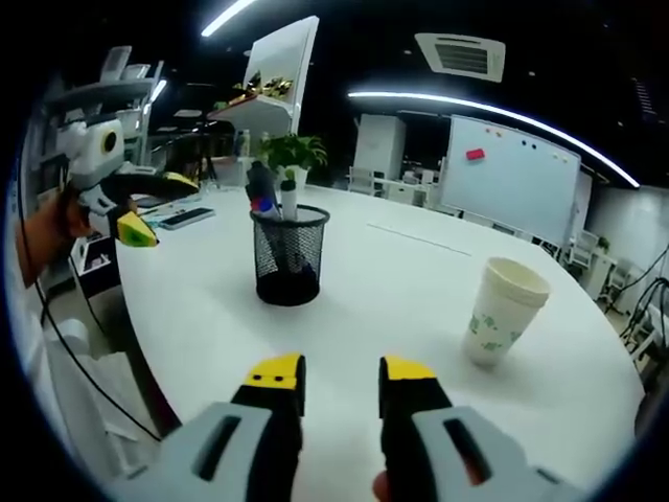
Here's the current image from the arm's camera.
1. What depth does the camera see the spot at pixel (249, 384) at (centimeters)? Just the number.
7.0
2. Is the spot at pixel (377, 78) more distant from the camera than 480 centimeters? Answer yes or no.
No
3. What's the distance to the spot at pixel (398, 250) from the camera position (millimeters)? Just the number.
454
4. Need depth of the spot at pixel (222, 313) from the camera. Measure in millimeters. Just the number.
203
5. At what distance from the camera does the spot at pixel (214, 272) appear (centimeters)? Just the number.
27.6
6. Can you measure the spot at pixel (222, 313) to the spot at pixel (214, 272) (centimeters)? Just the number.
9.8
